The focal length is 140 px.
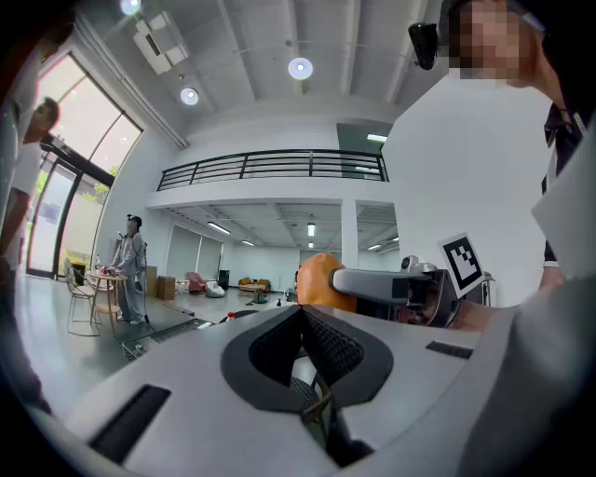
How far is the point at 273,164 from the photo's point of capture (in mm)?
2803

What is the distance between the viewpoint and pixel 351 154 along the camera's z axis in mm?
2762

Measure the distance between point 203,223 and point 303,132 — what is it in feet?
15.47

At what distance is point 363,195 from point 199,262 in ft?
21.09

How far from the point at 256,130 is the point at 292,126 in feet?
3.23

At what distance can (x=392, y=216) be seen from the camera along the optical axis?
3360 mm

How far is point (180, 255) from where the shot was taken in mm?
4244

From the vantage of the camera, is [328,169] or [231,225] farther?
[231,225]

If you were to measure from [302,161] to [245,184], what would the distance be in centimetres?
130.0

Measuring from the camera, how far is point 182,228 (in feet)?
14.09

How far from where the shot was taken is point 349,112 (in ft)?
9.50

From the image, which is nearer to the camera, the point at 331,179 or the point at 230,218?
the point at 331,179

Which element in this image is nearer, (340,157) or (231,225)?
(340,157)

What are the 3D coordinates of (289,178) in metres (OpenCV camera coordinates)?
(-0.185, -1.085, 2.461)

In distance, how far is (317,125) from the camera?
10.182 ft

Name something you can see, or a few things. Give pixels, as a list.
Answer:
- food [316, 280]

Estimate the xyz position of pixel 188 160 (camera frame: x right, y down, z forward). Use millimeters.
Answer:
(-3261, -2269, 3213)

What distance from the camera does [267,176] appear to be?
9.317 ft
